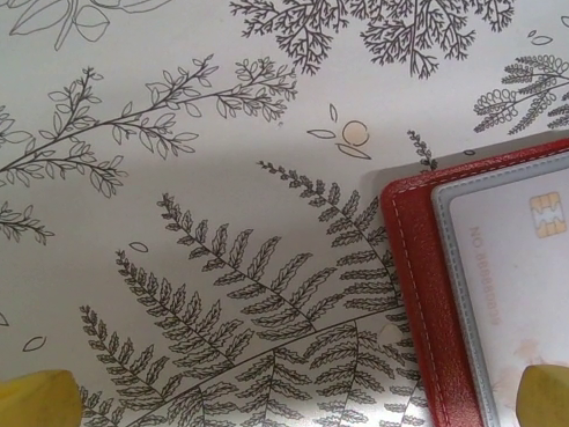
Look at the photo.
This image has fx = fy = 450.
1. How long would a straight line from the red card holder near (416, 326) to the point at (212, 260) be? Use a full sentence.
distance from the red card holder near (416, 326) to the point at (212, 260) is roughly 2.3 inches
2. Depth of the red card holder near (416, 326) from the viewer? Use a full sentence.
From the look of it, the red card holder near (416, 326) is 4.8 inches from the camera.
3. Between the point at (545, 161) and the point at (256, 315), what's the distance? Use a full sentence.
The direct distance between the point at (545, 161) and the point at (256, 315) works out to 3.6 inches.
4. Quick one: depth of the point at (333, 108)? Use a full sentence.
Relative to the camera, the point at (333, 108) sits at a depth of 5.0 inches.
